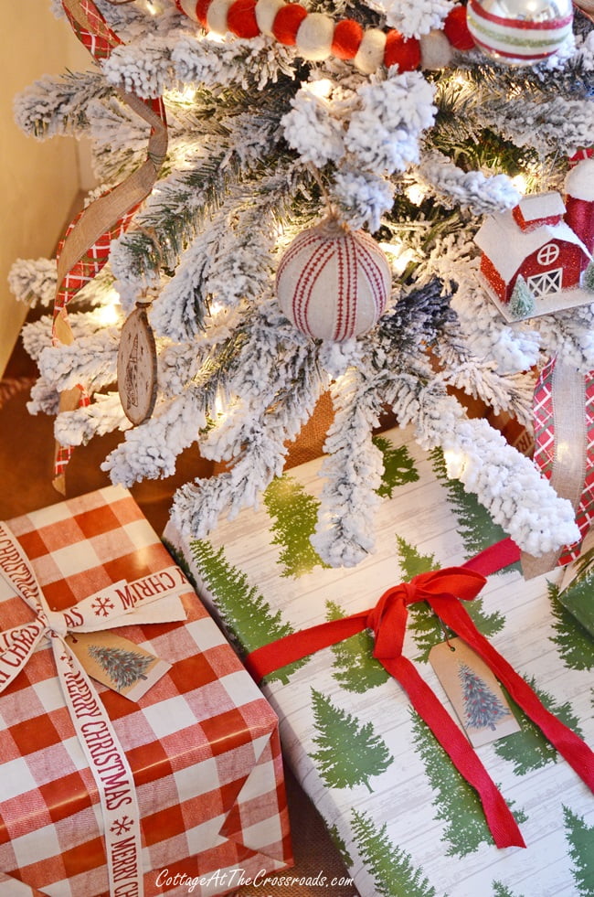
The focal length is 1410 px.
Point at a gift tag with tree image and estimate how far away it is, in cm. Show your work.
Location: (472, 692)
Endpoints: (442, 642), (500, 737)
Apparent size = √((500 - 442)² + (737 - 642)²) = 111 px
Physical size ≈ 8.5 cm
Depth = focal length × physical size / apparent size = 1410 × 8.5 / 111 = 108.0 cm
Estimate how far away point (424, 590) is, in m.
1.117
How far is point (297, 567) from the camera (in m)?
1.162
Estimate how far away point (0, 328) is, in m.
1.372
